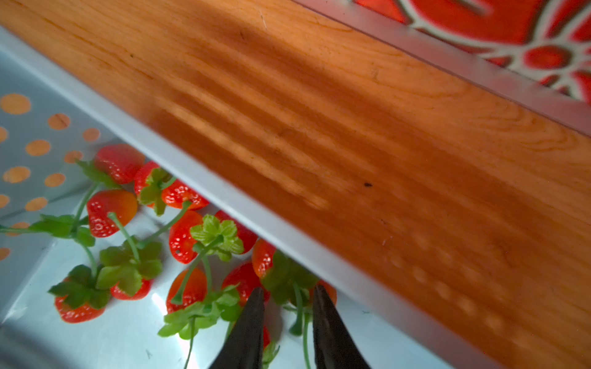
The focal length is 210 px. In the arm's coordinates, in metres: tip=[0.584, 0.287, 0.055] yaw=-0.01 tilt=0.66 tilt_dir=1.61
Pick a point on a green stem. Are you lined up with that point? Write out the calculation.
Green stem: pixel (298, 307)
Going straight down, the gripper lands at: (291, 291)
Gap right in the image ~ 0.004 m
Gap up in the image ~ -0.007 m
Image right, in the arm's axes = (cos(yaw), sin(yaw)) = (cos(-0.01), sin(-0.01)) = (1.000, -0.010)
Image up, in the arm's axes = (-sin(yaw), cos(yaw)) = (0.010, 1.000)
Move = gap right * image right + gap up * image up = 0.004 * (1.000, -0.010) + (-0.007) * (0.010, 1.000) = (0.004, -0.007) m
Goal = tip + move = (0.584, 0.287) + (0.004, -0.007) = (0.588, 0.280) m
Distance to move = sqrt(0.004**2 + (-0.007)**2) = 0.008 m
Lined up (within 0.02 m)? 0.008 < 0.02, so yes
